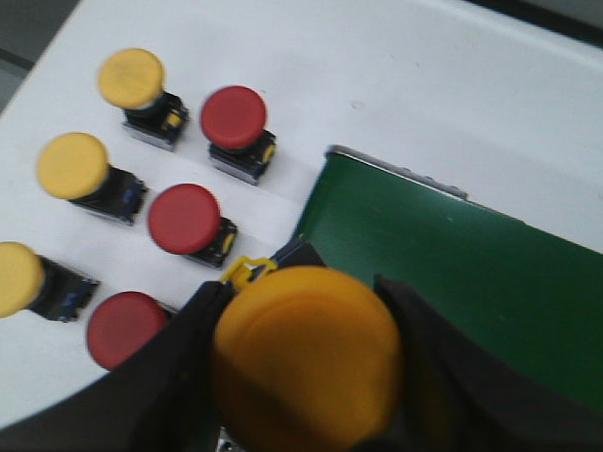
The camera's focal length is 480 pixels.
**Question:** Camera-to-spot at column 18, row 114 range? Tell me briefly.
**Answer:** Estimated at 34.6 cm.

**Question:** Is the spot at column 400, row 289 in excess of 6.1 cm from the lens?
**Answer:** yep

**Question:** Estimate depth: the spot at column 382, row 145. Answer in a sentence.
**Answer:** It's about 34.2 cm away.

